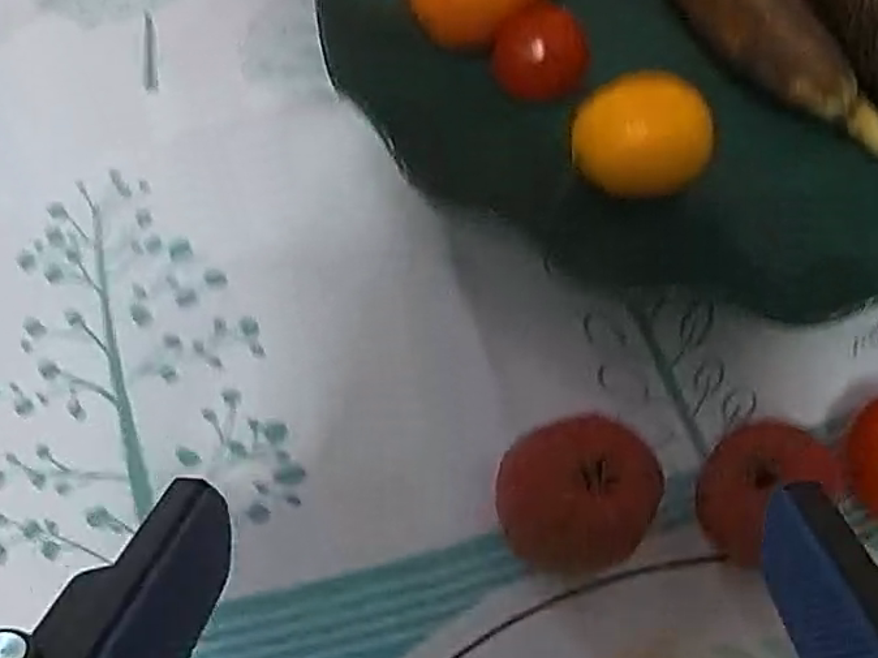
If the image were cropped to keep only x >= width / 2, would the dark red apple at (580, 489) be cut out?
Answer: No.
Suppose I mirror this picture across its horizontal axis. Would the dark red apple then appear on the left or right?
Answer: Right.
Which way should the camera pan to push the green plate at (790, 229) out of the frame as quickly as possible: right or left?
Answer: Left.
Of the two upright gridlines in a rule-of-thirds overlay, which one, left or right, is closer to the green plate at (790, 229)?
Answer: Right.
